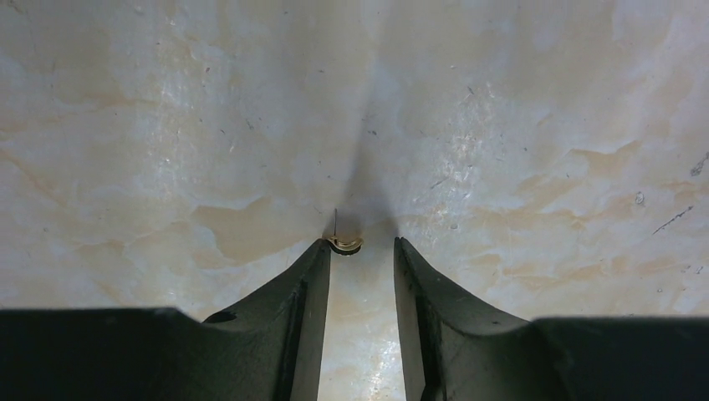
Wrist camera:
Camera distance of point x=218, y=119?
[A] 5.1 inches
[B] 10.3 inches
A
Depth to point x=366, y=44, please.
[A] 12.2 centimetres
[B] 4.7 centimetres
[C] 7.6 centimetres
A
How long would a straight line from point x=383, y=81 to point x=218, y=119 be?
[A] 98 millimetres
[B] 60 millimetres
B
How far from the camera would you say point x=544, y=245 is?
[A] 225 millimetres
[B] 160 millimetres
B
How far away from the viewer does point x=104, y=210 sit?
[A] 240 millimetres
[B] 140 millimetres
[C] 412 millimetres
B
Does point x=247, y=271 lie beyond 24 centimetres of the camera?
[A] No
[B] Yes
A
